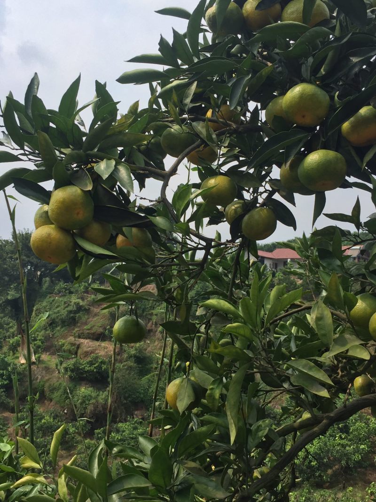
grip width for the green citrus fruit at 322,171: 7.2 centimeters
